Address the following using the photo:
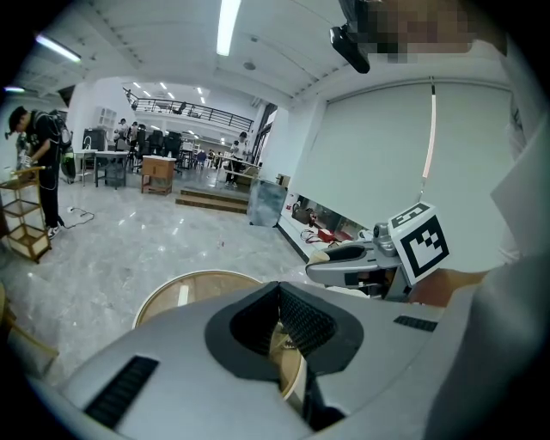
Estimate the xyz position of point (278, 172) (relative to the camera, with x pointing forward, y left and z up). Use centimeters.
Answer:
(268.3, -5.9, 99.8)

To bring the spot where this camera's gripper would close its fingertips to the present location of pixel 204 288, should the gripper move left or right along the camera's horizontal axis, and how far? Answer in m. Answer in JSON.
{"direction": "left", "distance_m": 0.360}

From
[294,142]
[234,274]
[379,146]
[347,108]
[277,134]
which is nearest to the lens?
[234,274]

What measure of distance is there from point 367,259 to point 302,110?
3.001m

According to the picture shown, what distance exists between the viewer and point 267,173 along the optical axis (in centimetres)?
320.8

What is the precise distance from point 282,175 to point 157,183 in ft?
8.437

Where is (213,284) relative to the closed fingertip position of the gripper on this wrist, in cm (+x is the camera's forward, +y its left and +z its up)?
(46.1, 32.0, -27.7)

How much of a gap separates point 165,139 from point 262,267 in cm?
376.3

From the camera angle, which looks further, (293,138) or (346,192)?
(293,138)

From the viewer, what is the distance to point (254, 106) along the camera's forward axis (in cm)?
373.1

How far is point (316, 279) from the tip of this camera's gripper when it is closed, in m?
0.089

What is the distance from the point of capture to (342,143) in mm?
1537

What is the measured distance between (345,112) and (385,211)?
5.128 ft

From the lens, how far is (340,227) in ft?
5.358

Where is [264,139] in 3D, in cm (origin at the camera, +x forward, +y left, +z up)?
(417.6, 42.0, 281.4)

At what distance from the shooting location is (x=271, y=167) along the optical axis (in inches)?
119.31

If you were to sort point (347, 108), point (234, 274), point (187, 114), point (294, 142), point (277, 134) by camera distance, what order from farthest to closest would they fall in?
point (187, 114)
point (277, 134)
point (294, 142)
point (347, 108)
point (234, 274)

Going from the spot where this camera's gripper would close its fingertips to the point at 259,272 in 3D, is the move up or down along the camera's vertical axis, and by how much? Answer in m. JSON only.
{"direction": "down", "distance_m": 0.498}

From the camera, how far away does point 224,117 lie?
12.188ft

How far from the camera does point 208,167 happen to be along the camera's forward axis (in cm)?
454.7

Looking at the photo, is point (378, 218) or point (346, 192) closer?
point (378, 218)

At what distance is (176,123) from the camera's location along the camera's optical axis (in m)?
3.431

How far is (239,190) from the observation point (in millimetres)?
3373

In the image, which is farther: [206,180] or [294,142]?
[206,180]

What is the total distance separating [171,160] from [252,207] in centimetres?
190.8

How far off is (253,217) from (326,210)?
121.8 centimetres

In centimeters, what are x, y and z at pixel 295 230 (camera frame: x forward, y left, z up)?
(198.4, -29.5, -18.4)
